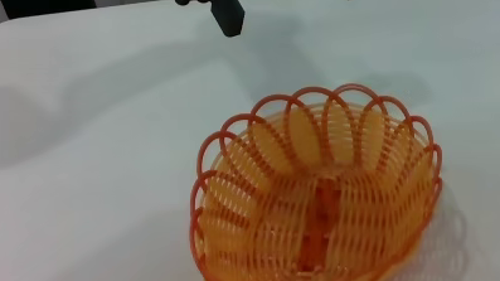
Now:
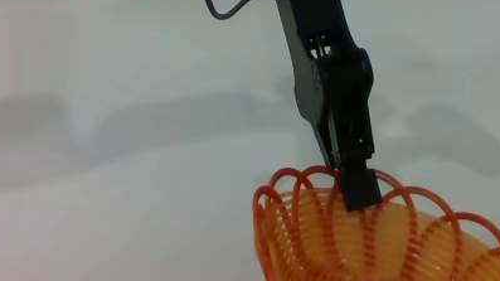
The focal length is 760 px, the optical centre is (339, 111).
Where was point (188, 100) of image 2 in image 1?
[195, 103]
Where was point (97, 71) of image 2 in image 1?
[105, 83]
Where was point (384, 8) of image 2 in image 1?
out of view
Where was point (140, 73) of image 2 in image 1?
[147, 81]
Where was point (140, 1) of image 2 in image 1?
[143, 7]
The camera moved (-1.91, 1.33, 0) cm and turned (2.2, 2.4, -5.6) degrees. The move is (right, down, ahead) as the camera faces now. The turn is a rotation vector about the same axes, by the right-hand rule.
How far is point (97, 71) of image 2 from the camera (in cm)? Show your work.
Same point in image 1: (105, 83)
Lens distortion: small
Corrected for the turn = (105, 83) rotated by (-2.2, -2.4, 5.6) degrees = (73, 87)
Parallax in x = 73 - 97 = -24 px
Pixels from centre = 73 - 339 = -266 px
Depth = (focal length × move right - pixels from centre × move ahead) / parallax = (760 × (-1.91) - (-266) × 0) / (-24) = (-1451.6 - 0) / (-24) = -1451.6 / (-24) = 60.5 cm
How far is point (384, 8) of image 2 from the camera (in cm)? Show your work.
Same point in image 1: out of view, so can't triangulate
Depth by eye ≈ 77.6 cm
